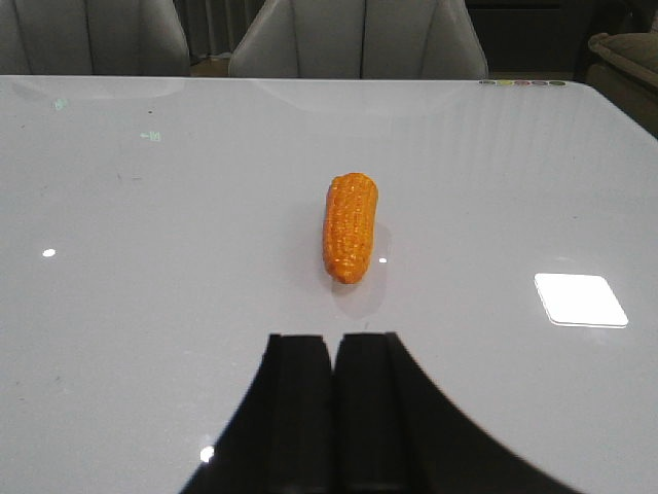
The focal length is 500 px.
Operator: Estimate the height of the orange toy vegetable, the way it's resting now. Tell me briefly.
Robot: It's 4.4 centimetres tall.
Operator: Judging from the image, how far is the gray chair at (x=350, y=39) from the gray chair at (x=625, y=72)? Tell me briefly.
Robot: Around 87.0 centimetres.
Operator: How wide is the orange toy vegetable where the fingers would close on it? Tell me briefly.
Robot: About 3.9 centimetres across.
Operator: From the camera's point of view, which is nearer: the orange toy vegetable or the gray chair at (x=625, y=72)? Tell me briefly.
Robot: Pretty sure it's the orange toy vegetable.
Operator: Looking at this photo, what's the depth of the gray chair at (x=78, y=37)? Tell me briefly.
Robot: Roughly 115.7 centimetres from the viewpoint.
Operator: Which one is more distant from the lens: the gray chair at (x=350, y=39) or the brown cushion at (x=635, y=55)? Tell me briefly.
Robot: The brown cushion, I'd say.
